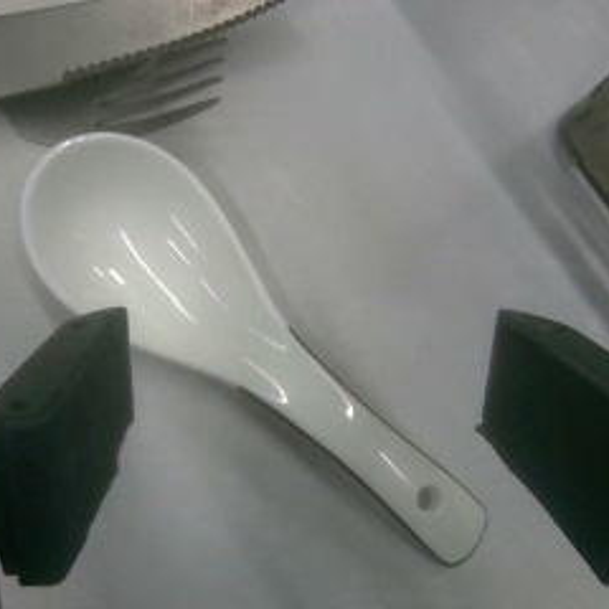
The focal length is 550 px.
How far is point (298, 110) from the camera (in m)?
0.154
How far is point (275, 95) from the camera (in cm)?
15.5
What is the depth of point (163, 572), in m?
0.129
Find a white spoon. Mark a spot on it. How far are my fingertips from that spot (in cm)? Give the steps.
Where the fingertips would meet: at (301, 347), depth ≈ 11.2 cm
White spoon: at (133, 247), depth ≈ 12.9 cm
Ahead = object depth - fingertip depth = 12.9 - 11.2 = 1.7 cm
Right of the fingertips ≈ -3.8 cm
Down from the fingertips ≈ -2.2 cm
Distance = √(ahead² + right² + down²) = √(1.7² + (-3.8)² + (-2.2)²) = 4.7 cm
